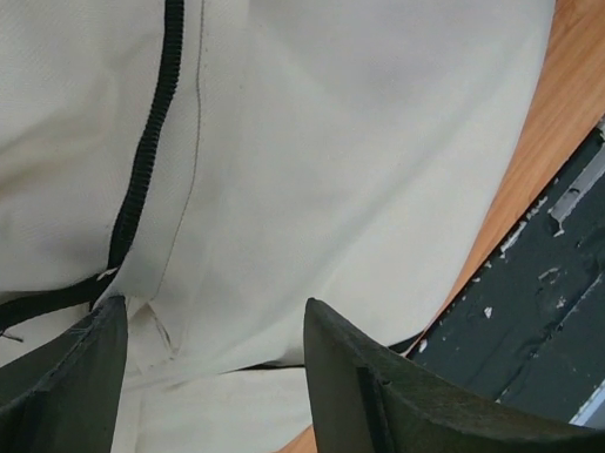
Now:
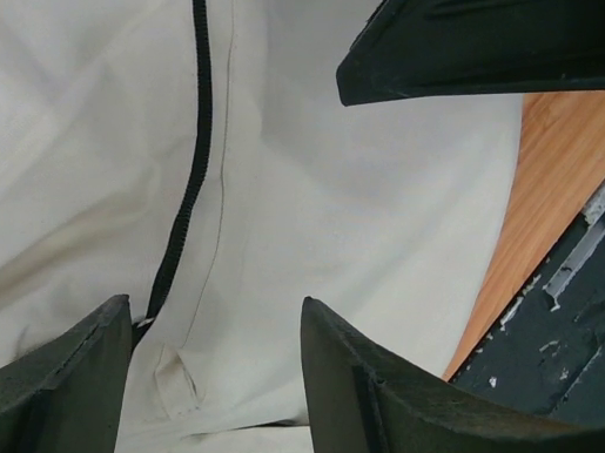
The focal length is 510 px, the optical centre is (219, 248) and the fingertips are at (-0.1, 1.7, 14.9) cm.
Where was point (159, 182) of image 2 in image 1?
[116, 98]
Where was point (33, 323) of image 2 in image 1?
out of view
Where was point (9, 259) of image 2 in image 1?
out of view
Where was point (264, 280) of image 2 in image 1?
[250, 210]
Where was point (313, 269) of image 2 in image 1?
[306, 195]
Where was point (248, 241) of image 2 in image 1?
[230, 162]
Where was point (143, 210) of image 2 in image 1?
[98, 135]
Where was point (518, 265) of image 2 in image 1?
[525, 186]
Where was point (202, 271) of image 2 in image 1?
[175, 211]
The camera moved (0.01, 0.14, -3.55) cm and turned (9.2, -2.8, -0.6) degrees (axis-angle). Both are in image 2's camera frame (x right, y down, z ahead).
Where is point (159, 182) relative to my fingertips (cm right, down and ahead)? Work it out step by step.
In image 1: (116, 98)
Lens distortion: small
Corrected for the turn = (116, 98) rotated by (-9.2, 2.8, 0.6) degrees = (146, 184)
Parallax in x = 146 - 159 = -13 px
Pixels from centre = 146 - 219 = -73 px
Depth = (focal length × move right - pixels from centre × move ahead) / parallax = (510 × 0.01 - (-73) × (-3.55)) / (-13) = (5.1 - 259.15) / (-13) = -254.05 / (-13) = 19.5 cm
Right of the camera = (x - centre x) × depth / focal length = (159 - 219) × 19.5 / 510 = -2.3 cm
Down from the camera = (y - centre y) × depth / focal length = (182 - 248) × 19.5 / 510 = -2.5 cm
From the fingertips = (right, down, depth) - fingertips = (-2.3, -2.5, 19.5) - (-0.1, 1.7, 14.9) = (-2.2, -4.2, 4.6) cm
If I closed now, would that point be between the fingertips? no
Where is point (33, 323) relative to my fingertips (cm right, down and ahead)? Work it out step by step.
In image 1: out of view, so can't triangulate
Estimated depth ≈ 18.5 cm
Right of the camera = (x - centre x) × depth / focal length = (33 - 219) × 18.5 / 510 = -6.7 cm
Down from the camera = (y - centre y) × depth / focal length = (323 - 248) × 18.5 / 510 = 2.7 cm
From the fingertips = (right, down, depth) - fingertips = (-6.7, 2.7, 18.5) - (-0.1, 1.7, 14.9) = (-6.6, 1.0, 3.6) cm
If I closed now, would that point be between the fingertips? no
